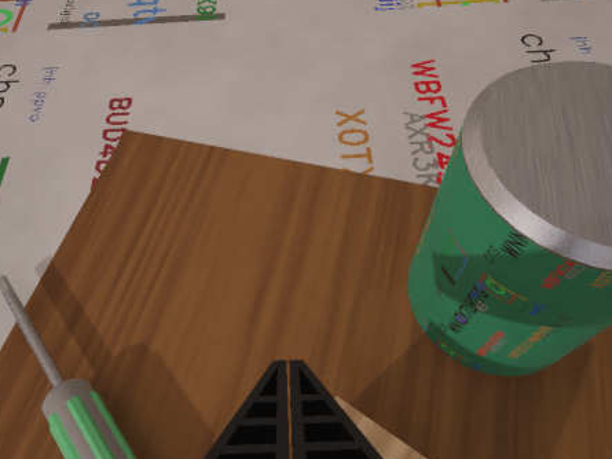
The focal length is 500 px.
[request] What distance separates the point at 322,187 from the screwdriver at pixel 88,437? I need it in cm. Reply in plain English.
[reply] The distance is about 15.6 cm.
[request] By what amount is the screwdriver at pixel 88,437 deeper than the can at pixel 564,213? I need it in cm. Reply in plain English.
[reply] Just about 5.9 cm.
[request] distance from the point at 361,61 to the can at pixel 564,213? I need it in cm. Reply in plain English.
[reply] ~21.4 cm
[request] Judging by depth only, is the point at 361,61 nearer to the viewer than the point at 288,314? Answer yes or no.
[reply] no
